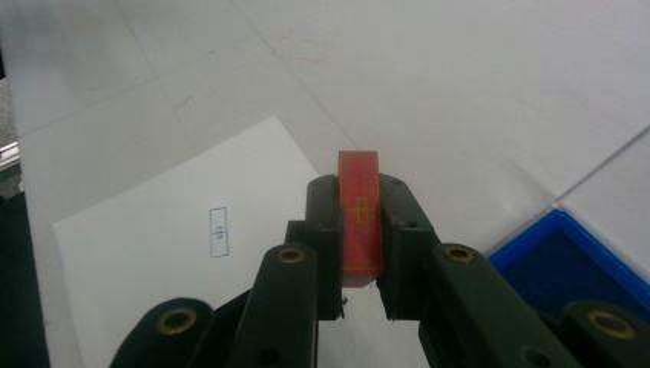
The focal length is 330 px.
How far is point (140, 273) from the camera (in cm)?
18.0
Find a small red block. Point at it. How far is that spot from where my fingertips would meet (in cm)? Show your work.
Where the fingertips would meet: at (350, 203), depth ≈ 11.2 cm
Small red block: at (361, 220), depth ≈ 8.9 cm
Forward = object depth - fingertip depth = 8.9 - 11.2 = -2.3 cm
Right of the fingertips ≈ 0.1 cm
Down from the fingertips ≈ 0.3 cm
Total distance = √(forward² + right² + down²) = √((-2.3)² + 0.1² + 0.3²) = 2.3 cm
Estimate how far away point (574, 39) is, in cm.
25.8
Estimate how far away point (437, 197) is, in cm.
19.5
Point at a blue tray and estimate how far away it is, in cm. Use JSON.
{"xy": [572, 259], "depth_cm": 15.7}
